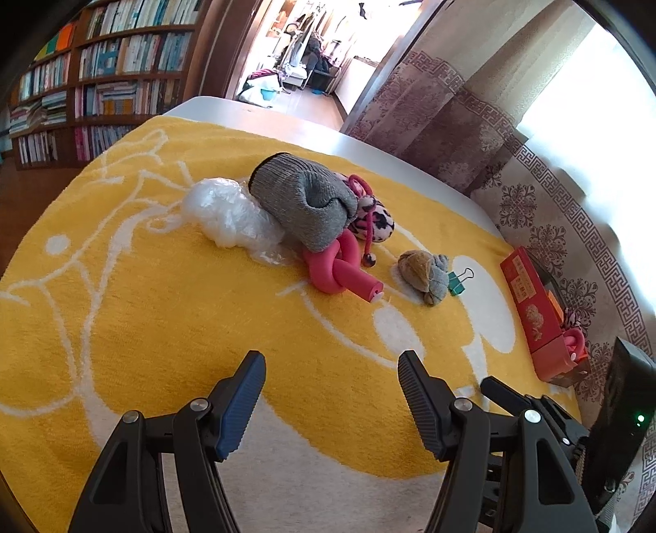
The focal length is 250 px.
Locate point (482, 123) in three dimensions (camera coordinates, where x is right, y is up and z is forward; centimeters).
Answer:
(35.2, 38.8, 42.0)

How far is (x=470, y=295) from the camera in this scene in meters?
0.271

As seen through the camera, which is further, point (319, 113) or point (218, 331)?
point (319, 113)

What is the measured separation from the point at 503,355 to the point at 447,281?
0.417 feet

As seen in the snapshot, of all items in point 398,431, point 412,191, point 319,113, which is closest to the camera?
point 398,431

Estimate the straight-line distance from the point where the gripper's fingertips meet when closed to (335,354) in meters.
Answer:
0.023

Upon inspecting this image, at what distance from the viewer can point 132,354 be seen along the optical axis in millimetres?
97

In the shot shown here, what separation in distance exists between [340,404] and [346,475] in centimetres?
4.3

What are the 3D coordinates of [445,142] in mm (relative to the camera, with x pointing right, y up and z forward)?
(292, 377, 524)

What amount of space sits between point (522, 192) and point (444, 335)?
540 mm

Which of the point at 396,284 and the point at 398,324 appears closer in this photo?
the point at 398,324

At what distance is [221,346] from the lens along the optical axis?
125 millimetres

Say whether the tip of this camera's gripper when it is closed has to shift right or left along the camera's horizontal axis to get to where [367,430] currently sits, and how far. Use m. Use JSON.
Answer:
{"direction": "right", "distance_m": 0.021}

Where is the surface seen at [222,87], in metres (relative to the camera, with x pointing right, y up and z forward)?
(-0.561, 1.028, 0.892)

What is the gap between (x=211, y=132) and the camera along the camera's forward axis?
0.806 ft

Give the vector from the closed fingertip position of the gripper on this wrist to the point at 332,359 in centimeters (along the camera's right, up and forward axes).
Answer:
(0.0, -0.9, 2.0)

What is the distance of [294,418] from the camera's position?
11.9 centimetres

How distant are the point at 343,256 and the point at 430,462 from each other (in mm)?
163

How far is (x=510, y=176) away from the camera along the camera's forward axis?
1.595ft

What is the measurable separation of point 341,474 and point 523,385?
25.2cm

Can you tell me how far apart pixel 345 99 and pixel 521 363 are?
397.5 cm

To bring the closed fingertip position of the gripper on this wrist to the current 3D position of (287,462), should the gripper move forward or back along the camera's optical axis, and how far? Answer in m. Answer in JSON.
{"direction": "back", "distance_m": 0.028}

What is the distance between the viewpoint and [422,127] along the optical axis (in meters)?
0.493

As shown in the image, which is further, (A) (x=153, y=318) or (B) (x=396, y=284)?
(B) (x=396, y=284)

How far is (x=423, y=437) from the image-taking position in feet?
0.255

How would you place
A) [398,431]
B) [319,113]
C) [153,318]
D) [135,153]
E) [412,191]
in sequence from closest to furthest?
[153,318] < [398,431] < [135,153] < [412,191] < [319,113]

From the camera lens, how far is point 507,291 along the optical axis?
34.4cm
